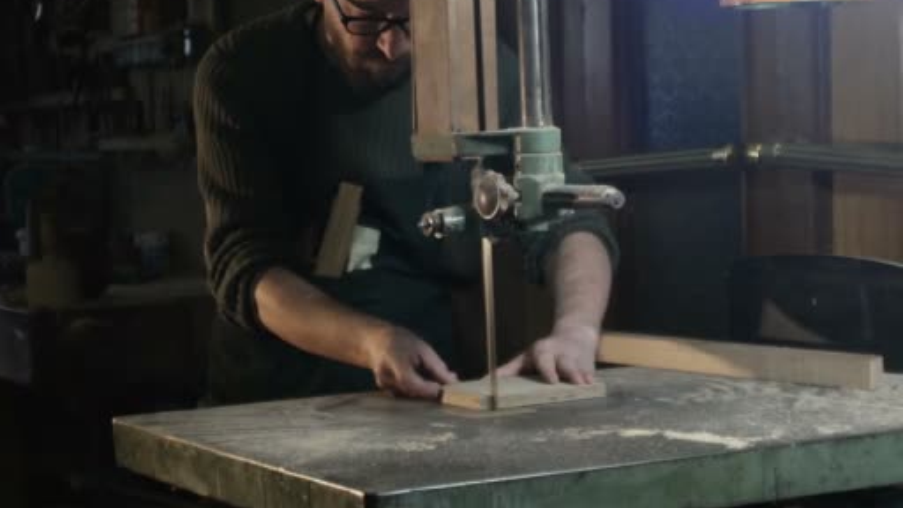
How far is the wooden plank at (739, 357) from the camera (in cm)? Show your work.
Opposite edges: (599, 348), (883, 373)
Real size ~ 35.7 cm
Size in pixels = sqrt((883 - 599)**2 + (373 - 348)**2) = 285 px
Focal length ~ 1550 px
Distance = focal length * real size / size in pixels = 1550 * 35.7 / 285 = 194.2 cm
